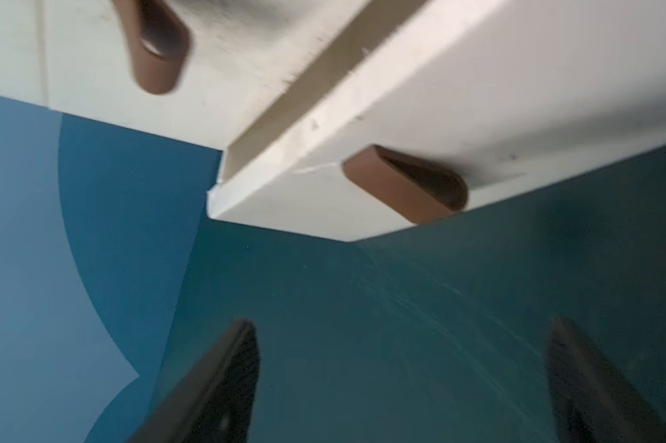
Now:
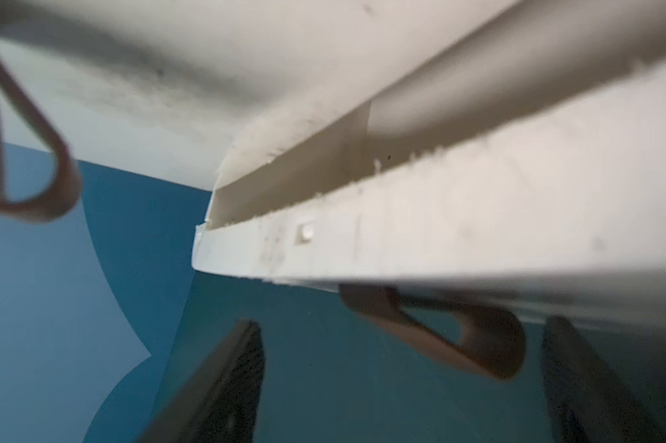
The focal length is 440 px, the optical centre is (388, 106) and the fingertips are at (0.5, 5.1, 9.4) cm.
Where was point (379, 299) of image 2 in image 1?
[370, 155]
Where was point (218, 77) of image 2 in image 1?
[263, 4]
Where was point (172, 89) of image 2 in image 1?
[228, 20]
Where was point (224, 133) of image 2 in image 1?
[255, 62]
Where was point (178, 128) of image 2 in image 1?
[221, 63]
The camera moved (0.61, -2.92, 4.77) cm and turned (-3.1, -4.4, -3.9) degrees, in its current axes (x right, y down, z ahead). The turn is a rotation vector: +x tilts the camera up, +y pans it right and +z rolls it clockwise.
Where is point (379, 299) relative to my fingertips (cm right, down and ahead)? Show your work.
Match in image 1: (370, 155)
Lens distortion: small
Without the rotation = (370, 155) rotated by (3.1, 4.4, 3.9) degrees = (401, 131)
Disparity in y = 131 − 299 = -168 px
Pixels from centre = 131 − 106 = 25 px
Depth = (focal length × move down − pixels from centre × move ahead) ÷ disparity = (440 × (-2.92) − 25 × 4.77) ÷ (-168) = (-1284.8 − 119.25) ÷ (-168) = -1404.05 ÷ (-168) = 8.4 cm
Right of the camera ≈ -0.2 cm
Down from the camera ≈ 3.4 cm
From the fingertips = (right, down, depth) − fingertips = (-0.2, 3.4, 8.4) − (0.5, 5.1, 9.4) = (-0.7, -1.7, -1.0) cm
Between the fingers? no
